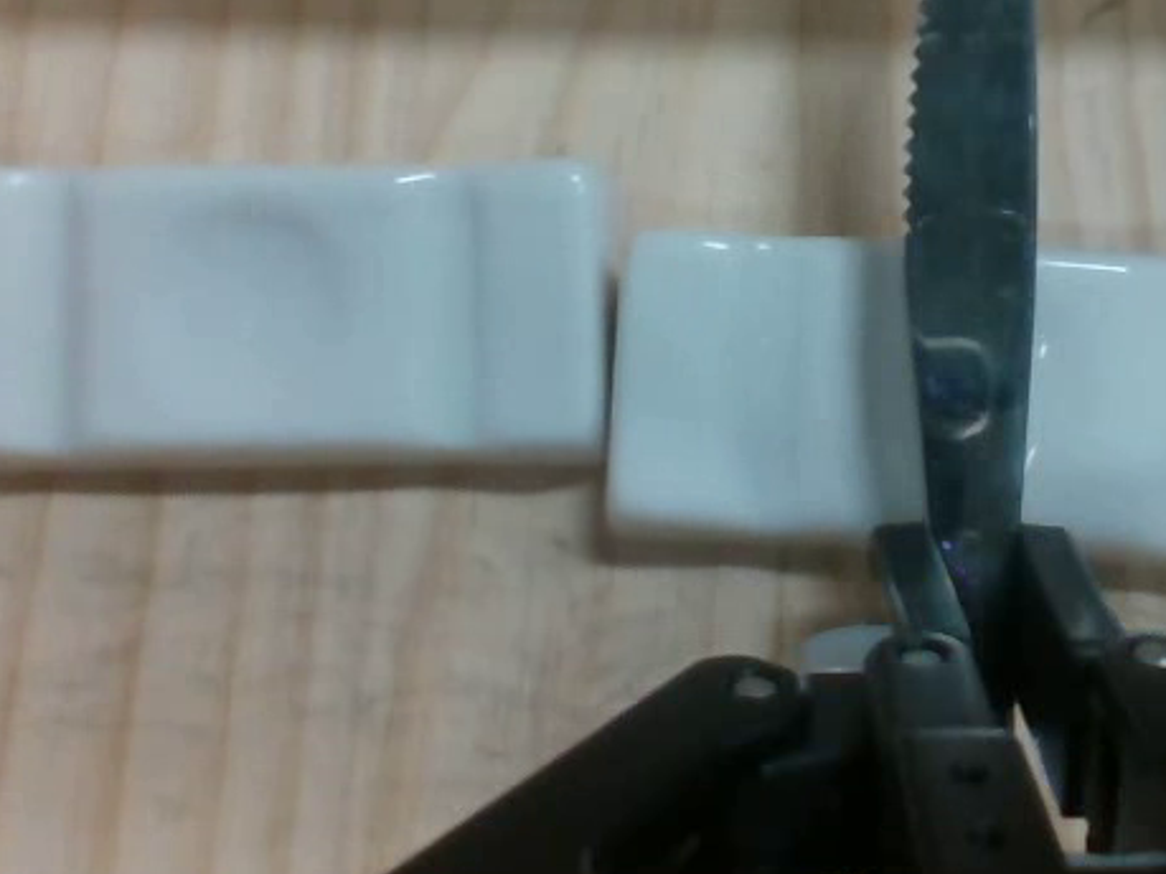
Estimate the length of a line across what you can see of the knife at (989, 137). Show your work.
Actual size ≈ 1.5 cm
Endpoints: (910, 136), (1035, 139)
Size in pixels = √((1035 - 910)² + (139 - 136)²) = 125 px
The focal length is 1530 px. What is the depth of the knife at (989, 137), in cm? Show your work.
Distance from the camera = focal length · actual size / size in pixels = 1530 · 1.5 / 125 = 18.4 cm
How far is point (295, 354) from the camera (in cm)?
23.2
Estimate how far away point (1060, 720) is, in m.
0.152
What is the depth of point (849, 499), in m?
0.224
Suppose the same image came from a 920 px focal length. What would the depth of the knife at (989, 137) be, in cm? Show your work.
Distance from the camera = focal length · actual size / size in pixels = 920 · 1.5 / 125 = 11.0 cm
